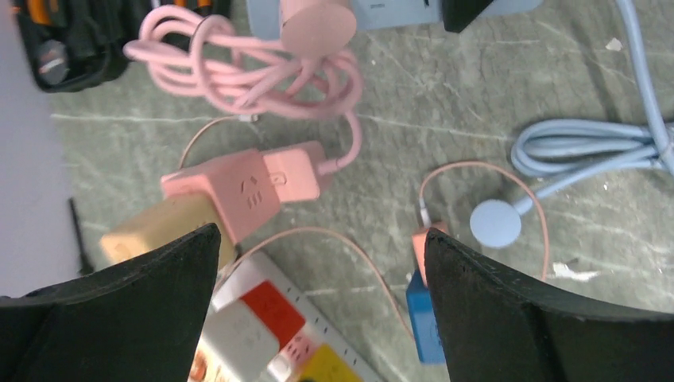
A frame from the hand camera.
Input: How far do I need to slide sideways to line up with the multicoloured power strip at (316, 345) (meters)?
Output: left: 0.013 meters
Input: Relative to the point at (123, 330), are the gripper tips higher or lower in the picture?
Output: higher
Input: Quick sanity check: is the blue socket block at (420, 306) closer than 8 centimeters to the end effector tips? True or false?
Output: false
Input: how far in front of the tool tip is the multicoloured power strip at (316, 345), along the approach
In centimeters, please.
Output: 1.5 centimeters
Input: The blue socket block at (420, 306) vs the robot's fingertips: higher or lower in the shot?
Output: lower
